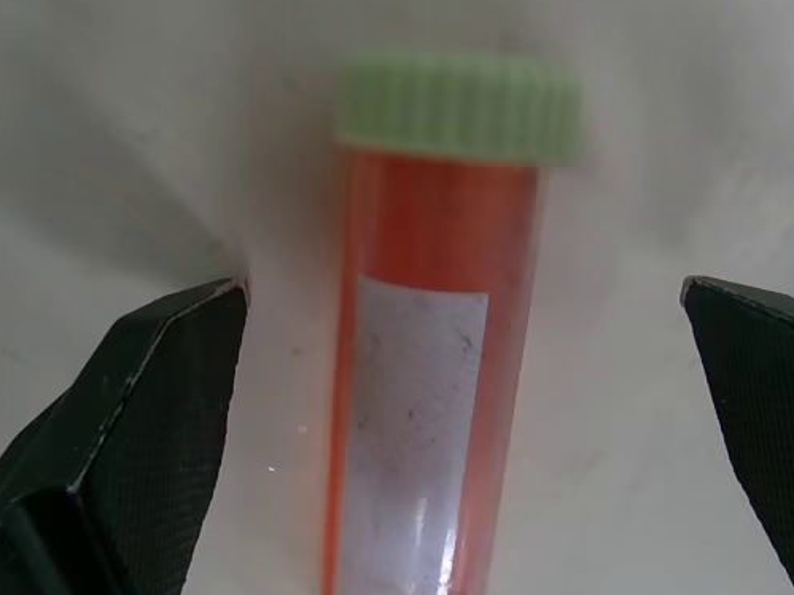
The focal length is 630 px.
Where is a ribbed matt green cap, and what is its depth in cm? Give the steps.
Pixel: (443, 107)
Opposite edges: (455, 158), (461, 57)
Span in pixels = sqrt((461 - 455)^2 + (158 - 57)^2) = 101 px
Real span: about 1.3 cm
Depth = focal length * real span / span in pixels = 630 * 1.3 / 101 = 8.1 cm
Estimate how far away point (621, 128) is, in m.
0.107
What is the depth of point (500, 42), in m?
0.100
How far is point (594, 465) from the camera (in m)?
0.116
